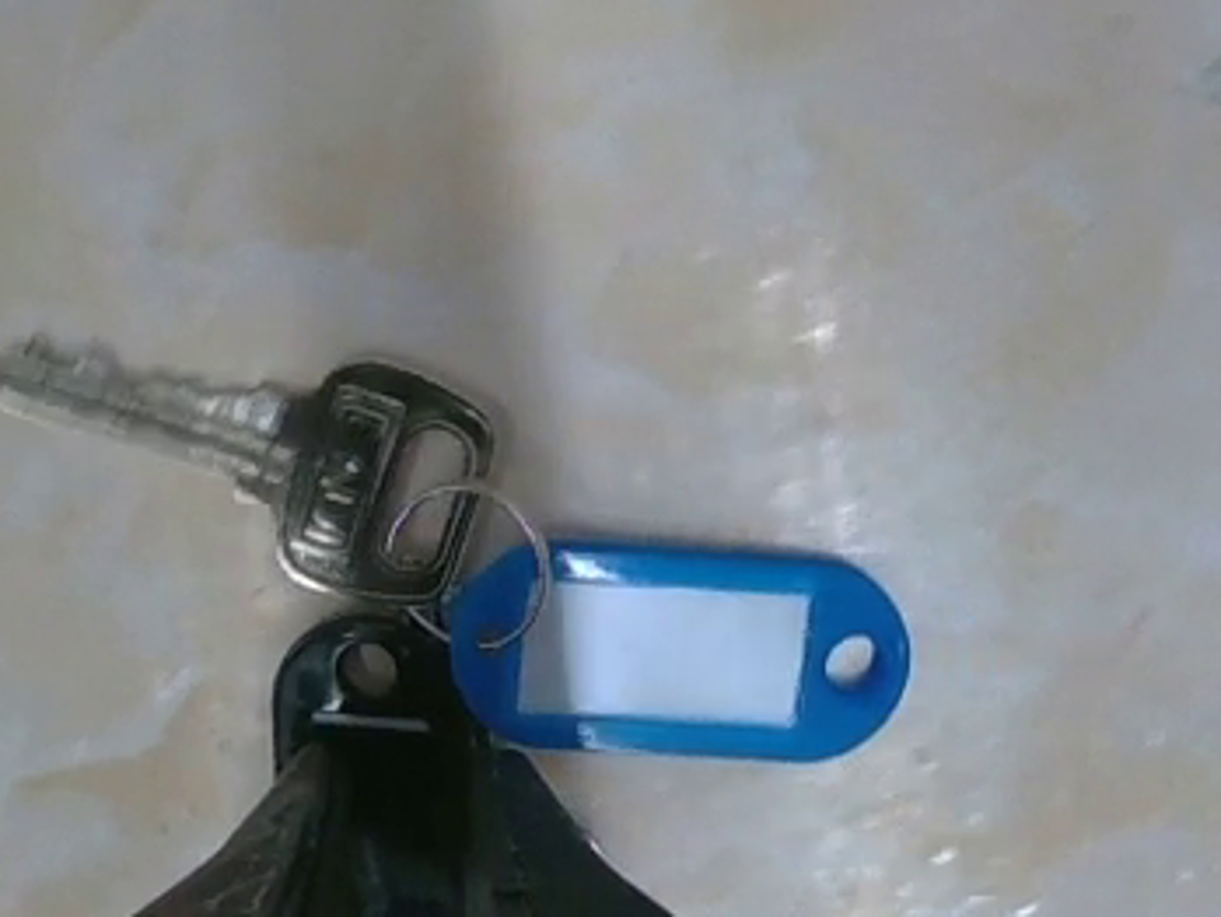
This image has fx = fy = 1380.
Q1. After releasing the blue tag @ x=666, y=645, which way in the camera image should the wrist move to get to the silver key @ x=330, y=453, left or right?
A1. Left

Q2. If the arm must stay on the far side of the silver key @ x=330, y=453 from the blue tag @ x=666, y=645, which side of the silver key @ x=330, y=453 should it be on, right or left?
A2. Left

